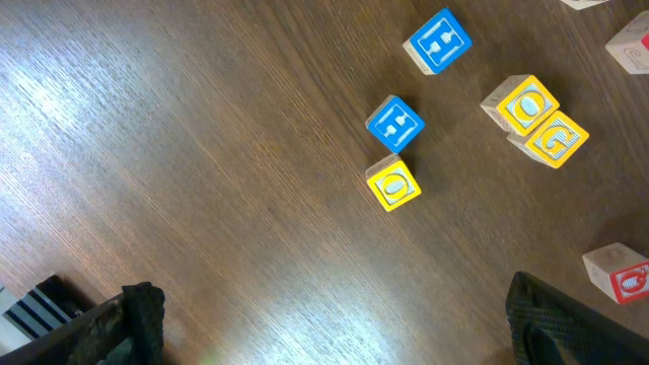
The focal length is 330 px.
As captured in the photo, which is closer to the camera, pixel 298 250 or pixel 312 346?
pixel 298 250

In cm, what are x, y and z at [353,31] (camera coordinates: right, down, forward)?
(2.1, -11.4, 24.8)

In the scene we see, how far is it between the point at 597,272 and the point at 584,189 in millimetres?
69

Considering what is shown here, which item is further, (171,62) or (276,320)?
(276,320)

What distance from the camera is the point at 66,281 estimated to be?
0.332 m

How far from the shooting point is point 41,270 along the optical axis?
1.083ft

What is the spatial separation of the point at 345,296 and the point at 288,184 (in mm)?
121

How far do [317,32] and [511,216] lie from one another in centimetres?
21.9

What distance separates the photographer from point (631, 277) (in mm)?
250

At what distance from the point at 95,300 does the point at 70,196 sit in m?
0.113

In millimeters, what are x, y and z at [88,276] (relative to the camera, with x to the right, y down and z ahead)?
(-238, 94, 328)

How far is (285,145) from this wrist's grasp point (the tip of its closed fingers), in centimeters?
19.4

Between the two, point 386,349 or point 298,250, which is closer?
point 298,250

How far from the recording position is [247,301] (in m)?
0.321

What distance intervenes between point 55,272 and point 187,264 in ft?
0.465

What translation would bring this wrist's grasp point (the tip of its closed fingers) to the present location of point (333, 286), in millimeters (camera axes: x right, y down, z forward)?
(8, 63, 213)

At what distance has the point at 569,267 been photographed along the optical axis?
287mm

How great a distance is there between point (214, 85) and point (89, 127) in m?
0.122

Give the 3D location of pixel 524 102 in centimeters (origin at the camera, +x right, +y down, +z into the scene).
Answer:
(13.5, -5.5, 22.2)

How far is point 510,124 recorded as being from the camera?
22.7cm

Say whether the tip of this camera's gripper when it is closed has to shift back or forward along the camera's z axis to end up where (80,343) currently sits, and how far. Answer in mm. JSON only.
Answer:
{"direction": "back", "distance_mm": 32}

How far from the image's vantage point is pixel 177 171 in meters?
0.290

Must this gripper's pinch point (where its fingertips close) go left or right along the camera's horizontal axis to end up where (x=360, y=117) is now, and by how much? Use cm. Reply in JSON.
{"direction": "right", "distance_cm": 2.9}

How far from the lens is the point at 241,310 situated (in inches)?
12.77

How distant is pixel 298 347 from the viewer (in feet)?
1.087
